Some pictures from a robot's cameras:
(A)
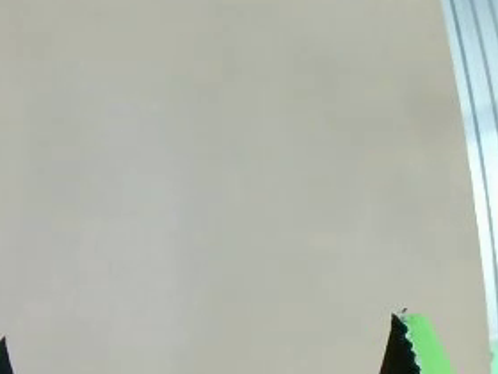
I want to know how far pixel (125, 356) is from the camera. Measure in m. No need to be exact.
0.33 meters
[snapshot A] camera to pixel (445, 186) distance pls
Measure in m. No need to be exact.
0.43 meters
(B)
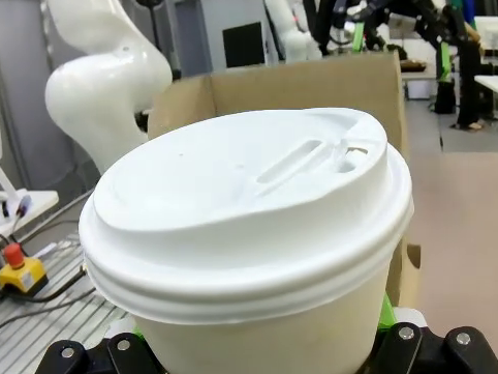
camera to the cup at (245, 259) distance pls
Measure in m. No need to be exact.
0.07 meters
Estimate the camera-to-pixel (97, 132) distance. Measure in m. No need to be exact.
0.53 meters
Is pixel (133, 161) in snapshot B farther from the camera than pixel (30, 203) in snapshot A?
nope
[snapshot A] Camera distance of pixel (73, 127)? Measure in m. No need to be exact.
0.35 meters
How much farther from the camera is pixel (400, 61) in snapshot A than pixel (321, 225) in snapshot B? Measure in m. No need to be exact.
0.38 meters
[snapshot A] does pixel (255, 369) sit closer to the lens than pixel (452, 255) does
yep
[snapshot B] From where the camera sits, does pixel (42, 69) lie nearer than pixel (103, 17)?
nope
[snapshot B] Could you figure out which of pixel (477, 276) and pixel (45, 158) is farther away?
pixel (45, 158)
